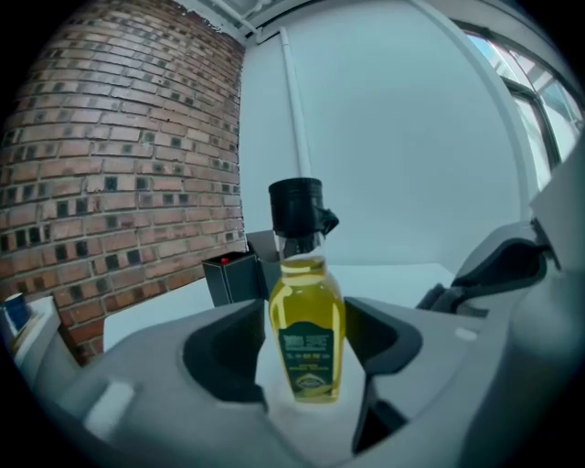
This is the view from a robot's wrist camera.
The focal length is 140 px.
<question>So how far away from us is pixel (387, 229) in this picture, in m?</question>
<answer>0.408</answer>
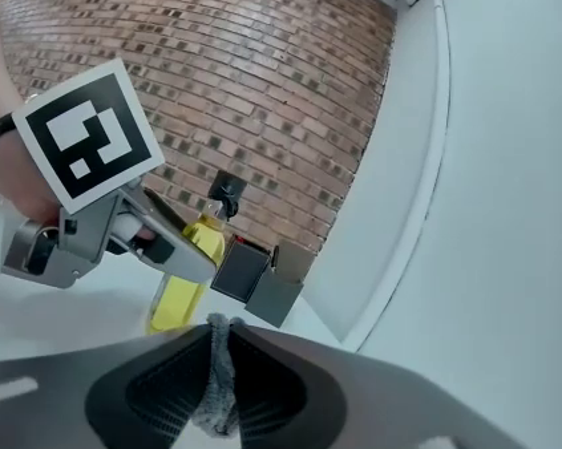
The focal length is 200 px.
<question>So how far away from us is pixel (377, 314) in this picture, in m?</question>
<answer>0.426</answer>
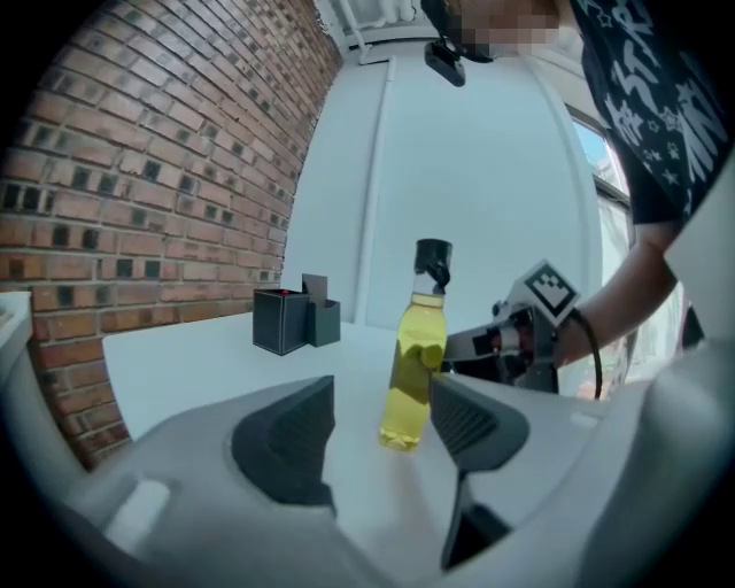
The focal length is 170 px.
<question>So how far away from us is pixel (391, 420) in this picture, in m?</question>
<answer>0.138</answer>
